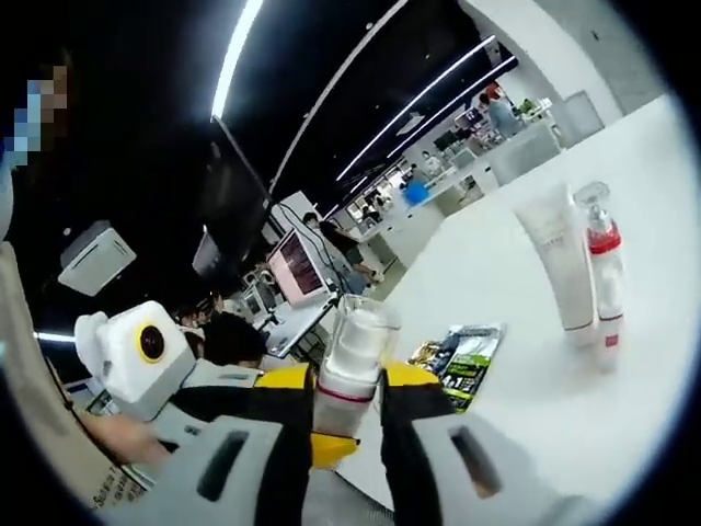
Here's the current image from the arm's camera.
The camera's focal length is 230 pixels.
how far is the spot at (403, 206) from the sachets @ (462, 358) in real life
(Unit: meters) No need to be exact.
2.9

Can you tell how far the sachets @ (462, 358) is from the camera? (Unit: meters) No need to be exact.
0.3

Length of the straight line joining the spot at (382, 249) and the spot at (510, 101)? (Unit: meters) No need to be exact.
4.5

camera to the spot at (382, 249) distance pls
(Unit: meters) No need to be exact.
3.9

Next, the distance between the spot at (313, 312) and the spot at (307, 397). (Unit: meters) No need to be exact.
0.6

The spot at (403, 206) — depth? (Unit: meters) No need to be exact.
3.0

